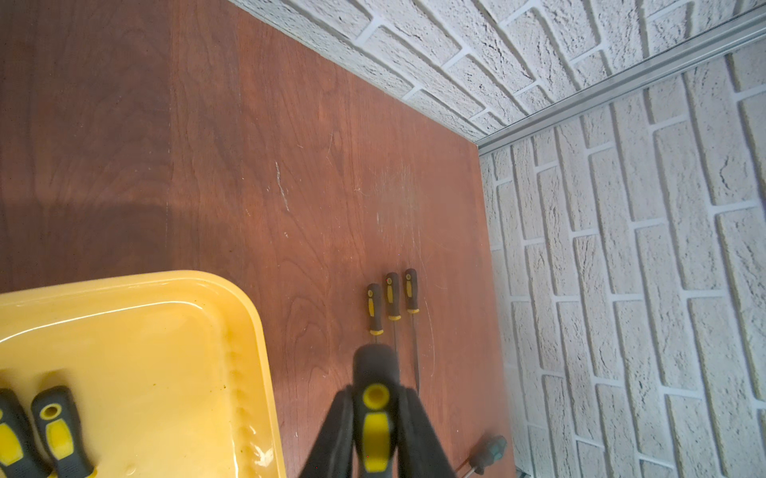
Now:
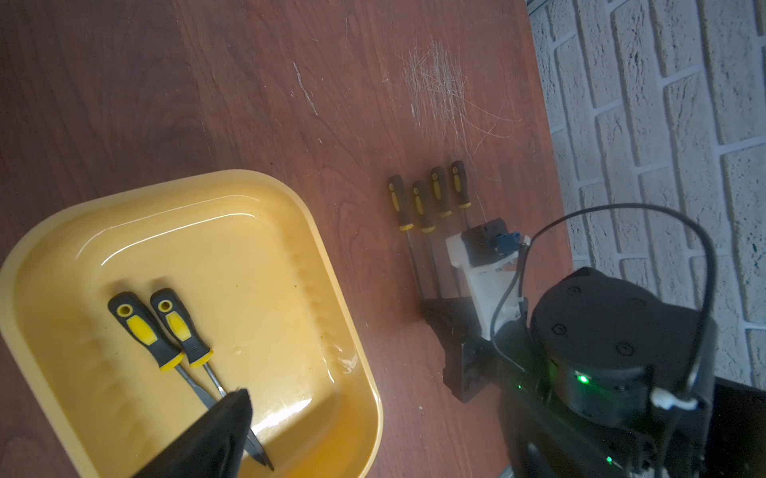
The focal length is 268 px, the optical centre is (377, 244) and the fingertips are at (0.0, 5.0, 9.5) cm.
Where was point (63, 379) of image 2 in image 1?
out of view
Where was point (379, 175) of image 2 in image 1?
[337, 273]
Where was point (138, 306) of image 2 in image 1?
[11, 411]
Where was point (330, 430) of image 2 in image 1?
out of view
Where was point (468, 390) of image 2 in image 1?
out of view
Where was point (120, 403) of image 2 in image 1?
out of view
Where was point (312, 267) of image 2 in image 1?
[248, 371]
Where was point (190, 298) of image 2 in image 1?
[87, 399]
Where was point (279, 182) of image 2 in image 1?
[227, 281]
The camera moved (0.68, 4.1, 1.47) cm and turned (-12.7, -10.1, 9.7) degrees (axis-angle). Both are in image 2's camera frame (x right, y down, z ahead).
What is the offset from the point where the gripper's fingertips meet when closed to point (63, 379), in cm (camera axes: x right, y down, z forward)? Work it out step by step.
Same point in image 1: out of view, so can't triangulate
Estimated depth ≈ 15.0 cm
Right of the camera ≈ -17.7 cm
Down from the camera ≈ 7.1 cm
From the fingertips = (right, down, depth) − fingertips = (-17.7, 7.1, 15.0) − (0.0, 5.0, 9.5) = (-17.7, 2.1, 5.5) cm
Would the fingertips close on that exact spot? no
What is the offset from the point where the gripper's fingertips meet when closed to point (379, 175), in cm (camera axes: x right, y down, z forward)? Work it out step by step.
Same point in image 1: (337, 273)
Lens distortion: small, but non-square pixels can throw off triangulation
Estimated depth ≈ 32.2 cm
Right of the camera ≈ 0.2 cm
Down from the camera ≈ -7.8 cm
From the fingertips = (right, down, depth) − fingertips = (0.2, -7.8, 32.2) − (0.0, 5.0, 9.5) = (0.2, -12.8, 22.7) cm
Would the fingertips close on that exact spot? no
